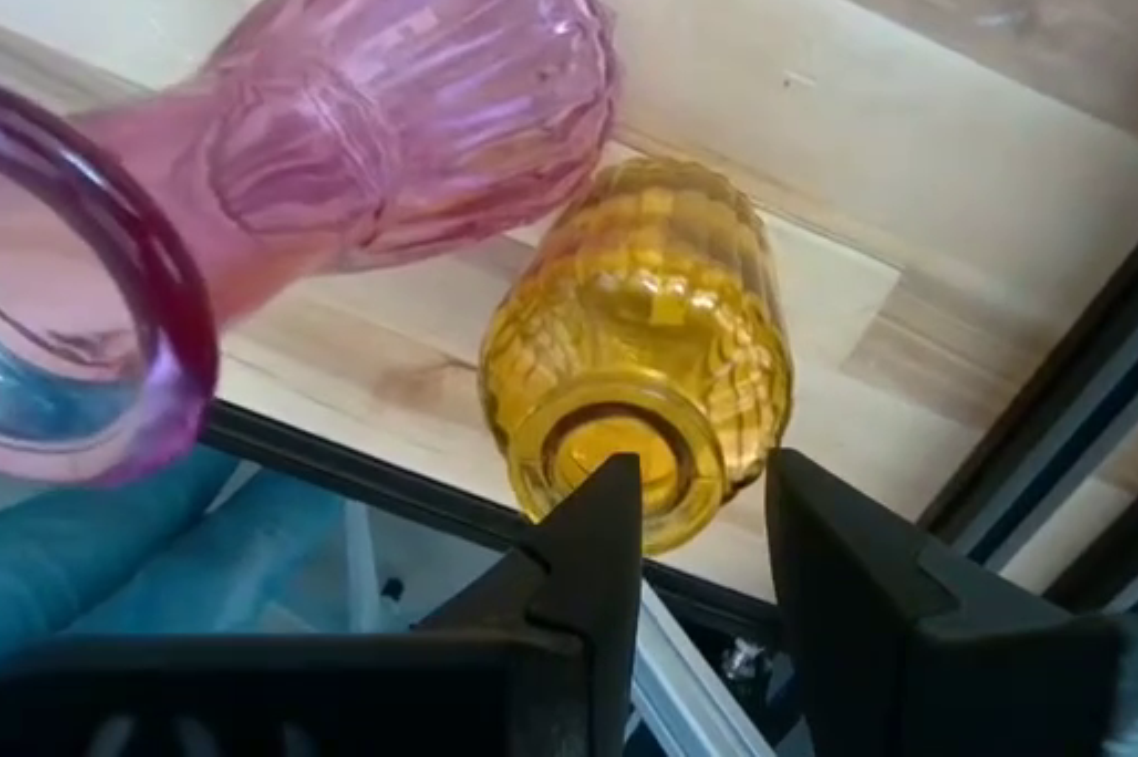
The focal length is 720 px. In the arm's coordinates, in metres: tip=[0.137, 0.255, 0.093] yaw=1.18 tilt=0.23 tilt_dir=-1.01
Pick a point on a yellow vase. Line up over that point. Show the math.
Yellow vase: at (634, 381)
Where the gripper would land: (709, 447)
Gap right in the picture ≈ -0.013 m
Gap up in the picture ≈ 0.010 m
Picture right, in the arm's axes = (cos(yaw), sin(yaw)) = (cos(1.18), sin(1.18)) = (0.381, 0.925)
Picture up, in the arm's axes = (-sin(yaw), cos(yaw)) = (-0.925, 0.381)
Move = gap right · picture right + gap up · picture up = -0.013 · (0.381, 0.925) + 0.010 · (-0.925, 0.381) = (-0.014, -0.008) m
Target = tip + move = (0.137, 0.255) + (-0.014, -0.008) = (0.123, 0.247) m
Length of the move = √((-0.014)² + (-0.008)²) = 0.016 m
Lined up before moving (within 0.02 m)? 0.016 < 0.02, so yes
